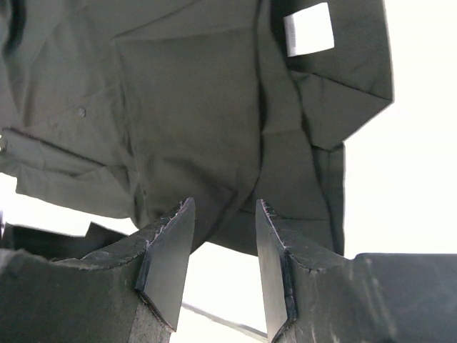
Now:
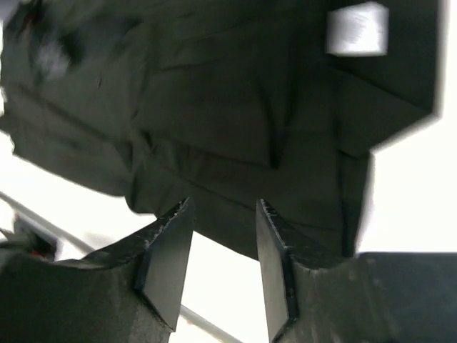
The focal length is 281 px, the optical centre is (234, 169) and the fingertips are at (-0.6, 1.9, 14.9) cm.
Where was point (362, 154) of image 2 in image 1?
[335, 146]
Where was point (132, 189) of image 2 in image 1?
[134, 209]
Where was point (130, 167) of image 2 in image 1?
[128, 189]
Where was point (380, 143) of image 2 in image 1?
[351, 134]
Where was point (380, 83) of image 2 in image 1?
[338, 79]
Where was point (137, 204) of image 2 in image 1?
[141, 221]
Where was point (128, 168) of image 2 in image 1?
[126, 191]
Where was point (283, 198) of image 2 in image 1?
[272, 197]
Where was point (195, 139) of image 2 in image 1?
[183, 149]
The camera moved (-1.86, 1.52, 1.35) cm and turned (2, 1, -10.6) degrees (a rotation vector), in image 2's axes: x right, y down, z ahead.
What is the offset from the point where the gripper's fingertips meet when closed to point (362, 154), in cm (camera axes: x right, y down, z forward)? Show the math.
Same point in image 1: (335, 146)
Lens distortion: small
Corrected for the turn = (335, 146) rotated by (-2, -1, 10.6) degrees = (331, 174)
Parallax in x = 331 − 362 = -31 px
Pixels from centre = 331 − 234 = 97 px
Depth = (focal length × move right − pixels from centre × move ahead) / parallax = (281 × (-1.86) − 97 × 1.35) / (-31) = (-522.66 − 130.95) / (-31) = -653.61 / (-31) = 21.1 cm
Right of the camera = (x − centre x) × depth / focal length = (362 − 234) × 21.1 / 281 = 9.6 cm
Down from the camera = (y − centre y) × depth / focal length = (154 − 169) × 21.1 / 281 = -1.1 cm
Offset = (right, down, depth) − fingertips = (9.6, -1.1, 21.1) − (-0.6, 1.9, 14.9) = (10.2, -3.0, 6.2) cm
Between the fingers? no
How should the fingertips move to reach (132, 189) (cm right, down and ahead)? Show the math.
Same point in image 1: (134, 209)
Lens distortion: small
Corrected for the turn = (134, 209) rotated by (-2, -1, 10.6) degrees = (121, 200)
Parallax in x = 121 − 132 = -11 px
Pixels from centre = 121 − 234 = -113 px
Depth = (focal length × move right − pixels from centre × move ahead) / parallax = (281 × (-1.86) − (-113) × 1.35) / (-11) = (-522.66 − (-152.55)) / (-11) = -370.11 / (-11) = 33.6 cm
Right of the camera = (x − centre x) × depth / focal length = (132 − 234) × 33.6 / 281 = -12.2 cm
Down from the camera = (y − centre y) × depth / focal length = (189 − 169) × 33.6 / 281 = 2.4 cm
Offset = (right, down, depth) − fingertips = (-12.2, 2.4, 33.6) − (-0.6, 1.9, 14.9) = (-11.6, 0.5, 18.7) cm
Between the fingers? no
